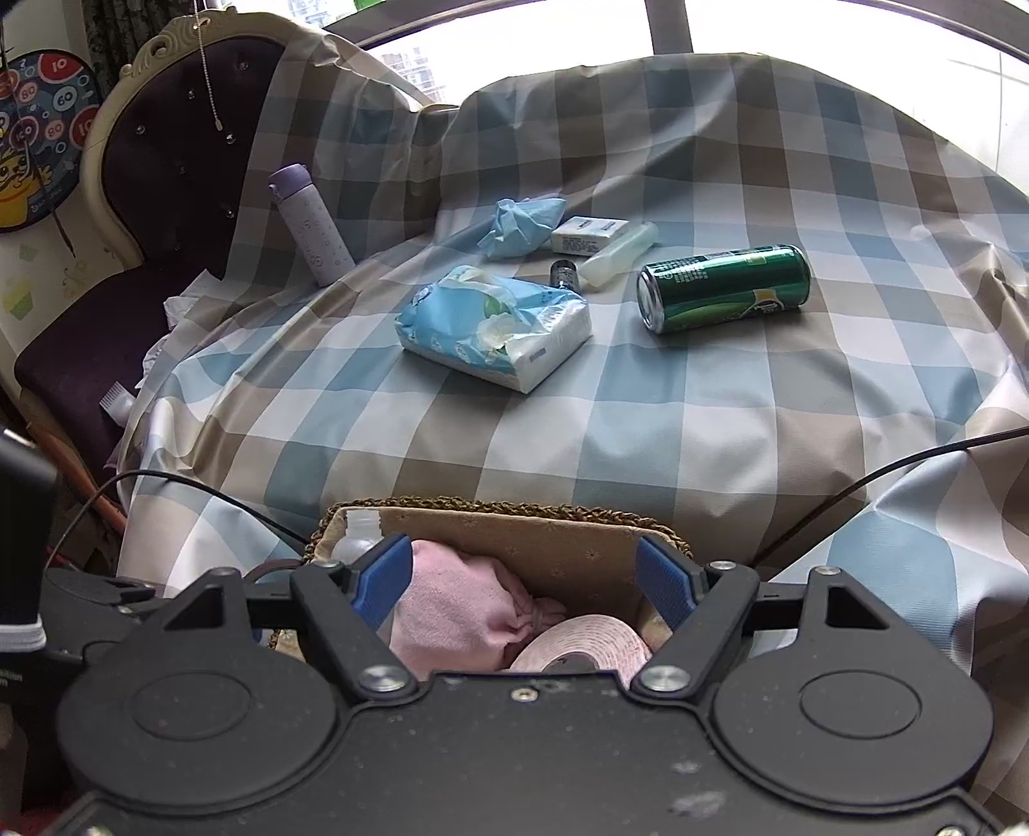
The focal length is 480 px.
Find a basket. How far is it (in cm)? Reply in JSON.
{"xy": [515, 510], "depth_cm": 27.3}
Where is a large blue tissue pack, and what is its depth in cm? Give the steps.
Pixel: (496, 328)
Endpoints: (475, 375), (511, 278)
Span in pixels = √((511 - 475)² + (375 - 278)²) = 103 px
Physical span ≈ 8.0 cm
Distance from the camera = focal length · physical span / span in pixels = 480 · 8.0 / 103 = 37.3 cm
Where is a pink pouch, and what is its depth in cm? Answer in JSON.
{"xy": [456, 611], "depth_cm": 25.4}
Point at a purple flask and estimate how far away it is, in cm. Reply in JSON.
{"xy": [311, 226], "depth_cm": 58.0}
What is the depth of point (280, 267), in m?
0.667
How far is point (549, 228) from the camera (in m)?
0.499
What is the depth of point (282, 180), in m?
0.532
